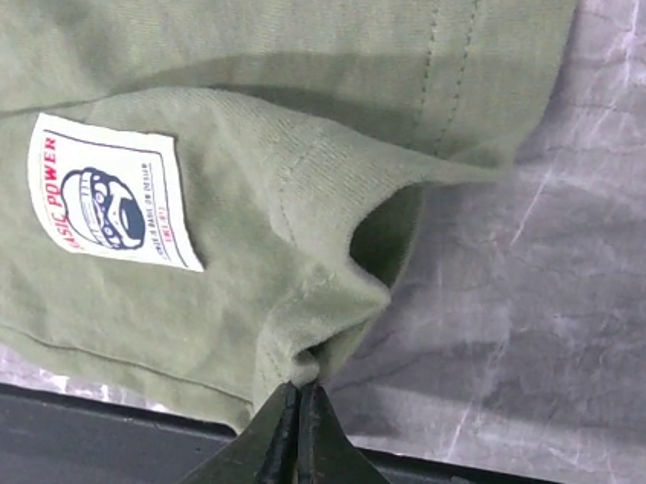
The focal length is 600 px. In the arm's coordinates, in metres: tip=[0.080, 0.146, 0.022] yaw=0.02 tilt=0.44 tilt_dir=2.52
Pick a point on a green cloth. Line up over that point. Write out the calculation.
Green cloth: pixel (318, 89)
Spot straight below the gripper: (322, 362)
Error right in the picture ~ -0.001 m
Error up in the picture ~ 0.070 m
Picture right, in the arm's axes = (cos(yaw), sin(yaw)) = (cos(0.02), sin(0.02)) = (1.000, 0.020)
Picture up, in the arm's axes = (-sin(yaw), cos(yaw)) = (-0.020, 1.000)
Move = error right * picture right + error up * picture up = -0.001 * (1.000, 0.020) + 0.070 * (-0.020, 1.000) = (-0.002, 0.070) m
Goal = tip + move = (0.080, 0.146) + (-0.002, 0.070) = (0.078, 0.216) m
Distance to move = sqrt((-0.002)**2 + 0.070**2) = 0.070 m
Lined up before the move (within 0.02 m)? 0.070 >= 0.02, so no
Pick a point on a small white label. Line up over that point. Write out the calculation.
Small white label: pixel (104, 185)
Spot straight below the gripper: (322, 362)
Error right in the picture ~ -0.054 m
Error up in the picture ~ 0.045 m
Picture right, in the arm's axes = (cos(yaw), sin(yaw)) = (cos(0.02), sin(0.02)) = (1.000, 0.020)
Picture up, in the arm's axes = (-sin(yaw), cos(yaw)) = (-0.020, 1.000)
Move = error right * picture right + error up * picture up = -0.054 * (1.000, 0.020) + 0.045 * (-0.020, 1.000) = (-0.055, 0.044) m
Goal = tip + move = (0.080, 0.146) + (-0.055, 0.044) = (0.025, 0.190) m
Distance to move = sqrt((-0.055)**2 + 0.044**2) = 0.070 m
Lined up before the move (within 0.02 m)? 0.070 >= 0.02, so no
